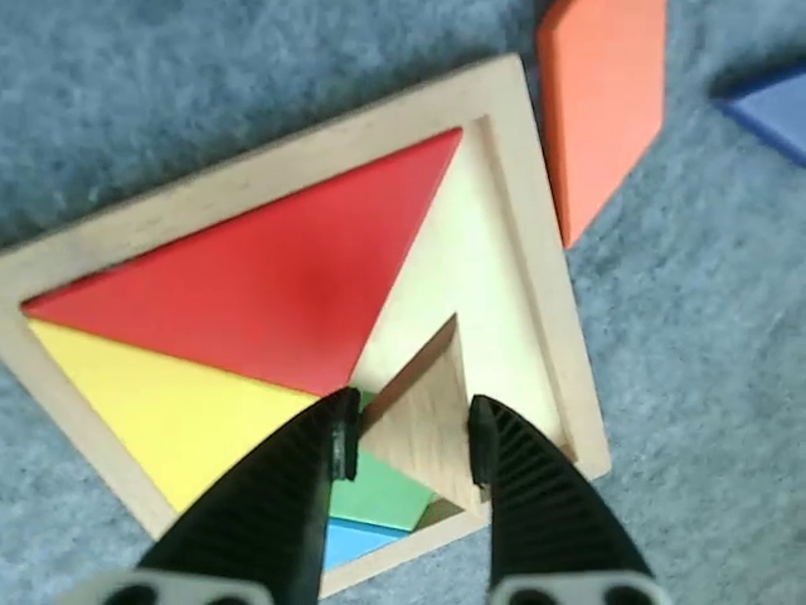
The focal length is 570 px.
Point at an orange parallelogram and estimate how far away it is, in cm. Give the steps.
Pixel: (603, 106)
Opposite edges: (544, 123), (661, 123)
Span in pixels = 661 - 544 = 117 px
Real span ≈ 2.6 cm
Depth = focal length * real span / span in pixels = 570 * 2.6 / 117 = 12.7 cm
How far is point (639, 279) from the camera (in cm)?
15.3
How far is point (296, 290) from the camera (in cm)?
12.2
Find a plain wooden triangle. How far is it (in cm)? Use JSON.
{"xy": [426, 410], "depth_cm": 11.0}
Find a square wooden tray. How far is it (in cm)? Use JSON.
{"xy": [534, 202], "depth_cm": 12.7}
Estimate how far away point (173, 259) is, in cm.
11.3
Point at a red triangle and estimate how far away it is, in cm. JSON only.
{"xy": [278, 279], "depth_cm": 12.0}
